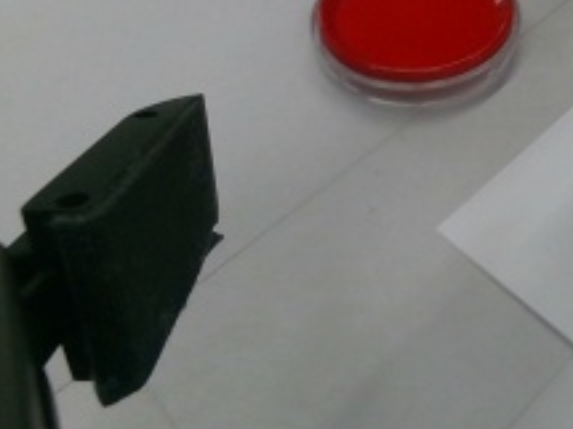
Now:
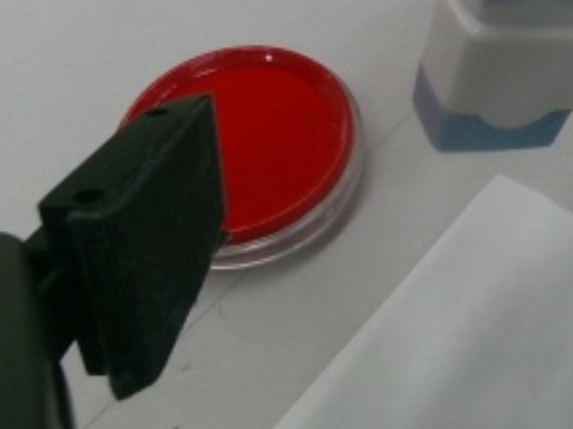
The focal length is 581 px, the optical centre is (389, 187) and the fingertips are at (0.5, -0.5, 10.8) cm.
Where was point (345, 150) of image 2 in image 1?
[504, 29]
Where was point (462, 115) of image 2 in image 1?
out of view
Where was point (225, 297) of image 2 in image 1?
[406, 125]
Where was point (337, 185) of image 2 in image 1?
[500, 50]
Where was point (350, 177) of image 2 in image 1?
[507, 50]
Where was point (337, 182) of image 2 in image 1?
[500, 48]
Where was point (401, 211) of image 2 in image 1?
[547, 80]
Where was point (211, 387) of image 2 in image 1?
[399, 186]
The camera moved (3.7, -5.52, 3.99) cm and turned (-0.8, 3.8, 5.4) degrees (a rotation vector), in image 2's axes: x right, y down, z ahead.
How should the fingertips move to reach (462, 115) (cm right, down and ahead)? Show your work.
In image 1: out of view, so can't triangulate
Depth ≈ 10.0 cm
Right of the camera = (x - centre x) × depth / focal length = (462 - 389) × 10.0 / 581 = 1.3 cm
Down from the camera = (y - centre y) × depth / focal length = (115 - 187) × 10.0 / 581 = -1.2 cm
From the fingertips = (right, down, depth) - fingertips = (1.3, -1.2, 10.0) - (0.5, -0.5, 10.8) = (0.8, -0.7, -0.8) cm
Would closing now pinch that exact spot? yes
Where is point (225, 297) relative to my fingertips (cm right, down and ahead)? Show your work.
In image 1: (406, 125)
Lens distortion: small
With the camera's turn undone = (406, 125) rotated by (0.8, -3.8, -5.4) degrees = (361, 117)
Parallax in y = 117 - 297 = -180 px
Pixels from centre = 117 - 187 = -70 px
Depth = (focal length × move down - pixels from centre × move ahead) / parallax = (581 × (-5.52) - (-70) × 3.99) / (-180) = (-3207.12 - (-279.3)) / (-180) = -2927.82 / (-180) = 16.3 cm
Right of the camera = (x - centre x) × depth / focal length = (225 - 389) × 16.3 / 581 = -4.6 cm
Down from the camera = (y - centre y) × depth / focal length = (297 - 187) × 16.3 / 581 = 3.1 cm
From the fingertips = (right, down, depth) - fingertips = (-4.6, 3.1, 16.3) - (0.5, -0.5, 10.8) = (-5.1, 3.6, 5.5) cm
Would closing now pinch that exact spot? no
